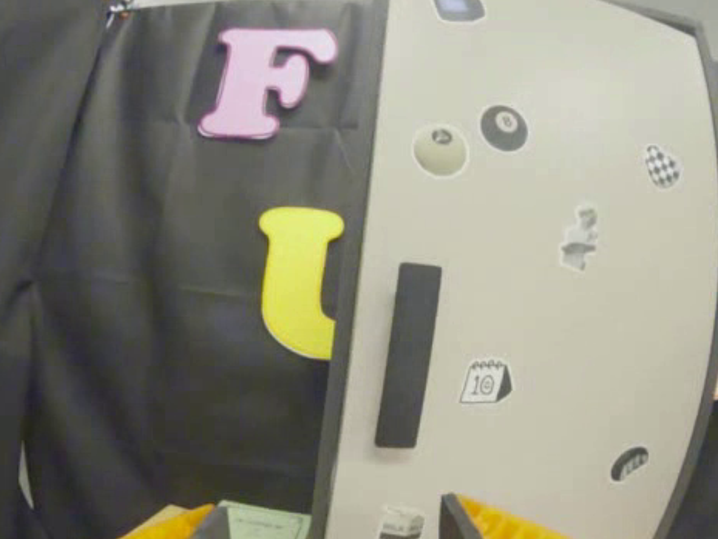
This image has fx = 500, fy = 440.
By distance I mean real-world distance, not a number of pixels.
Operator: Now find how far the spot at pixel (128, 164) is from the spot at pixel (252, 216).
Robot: 35.0 centimeters
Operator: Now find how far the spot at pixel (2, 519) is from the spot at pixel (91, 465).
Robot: 29.8 centimeters
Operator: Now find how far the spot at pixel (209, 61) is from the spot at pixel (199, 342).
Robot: 76.6 centimeters
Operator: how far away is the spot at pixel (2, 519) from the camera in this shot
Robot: 77.0 centimeters
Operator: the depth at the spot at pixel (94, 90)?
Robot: 105.2 centimeters
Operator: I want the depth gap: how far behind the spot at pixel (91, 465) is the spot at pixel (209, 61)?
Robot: 14.7 centimeters
